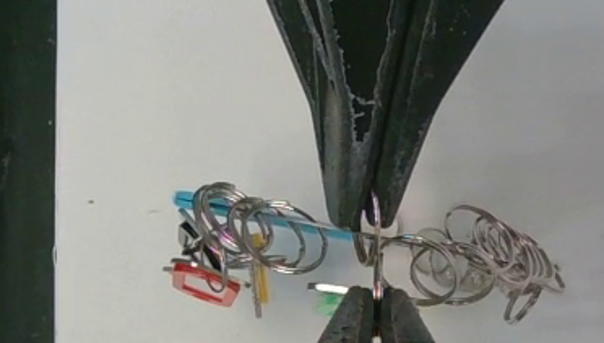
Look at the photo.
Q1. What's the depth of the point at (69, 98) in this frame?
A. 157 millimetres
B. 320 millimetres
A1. B

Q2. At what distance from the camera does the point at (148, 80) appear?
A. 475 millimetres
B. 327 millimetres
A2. B

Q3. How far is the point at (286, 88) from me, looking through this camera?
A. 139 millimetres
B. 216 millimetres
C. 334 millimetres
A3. C

